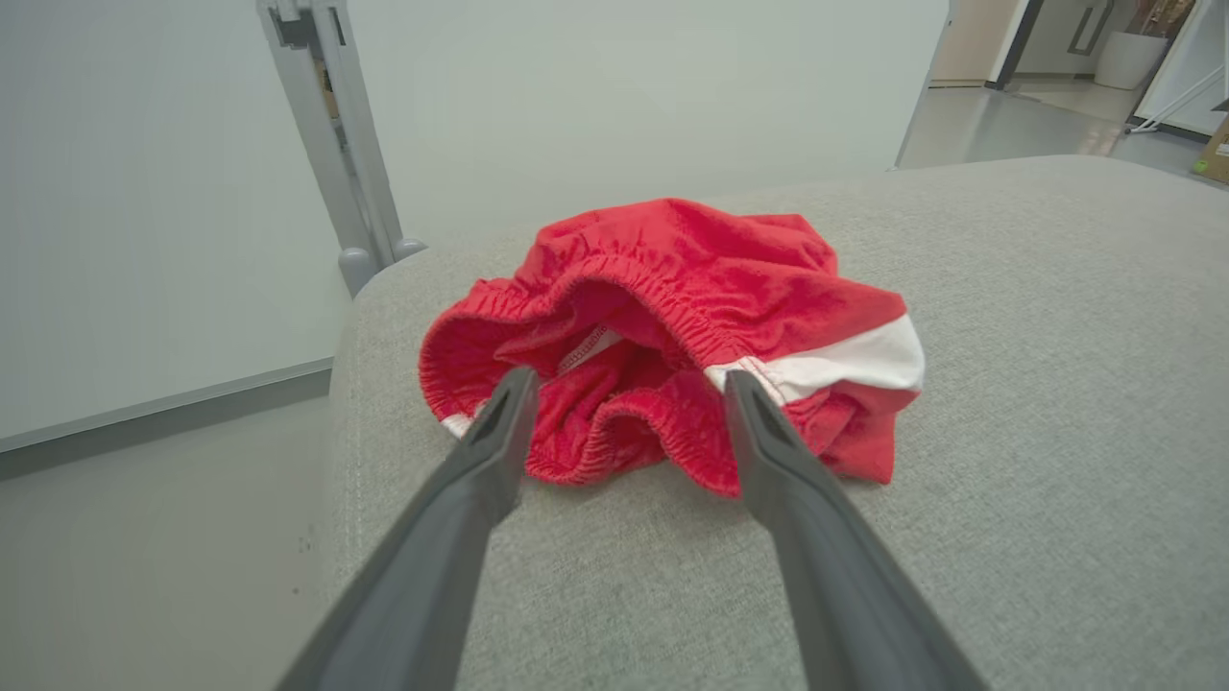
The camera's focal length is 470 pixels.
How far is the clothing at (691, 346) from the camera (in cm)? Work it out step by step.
Actual size ≈ 19.7 cm
Edge pixels: (431, 328), (923, 363)
Size in the image = √((923 - 431)² + (363 - 328)²) = 493 px
Depth = focal length · actual size / size in the image = 470 · 19.7 / 493 = 18.8 cm
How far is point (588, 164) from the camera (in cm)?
68.8
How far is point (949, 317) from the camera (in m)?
0.285
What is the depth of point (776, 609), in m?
0.159
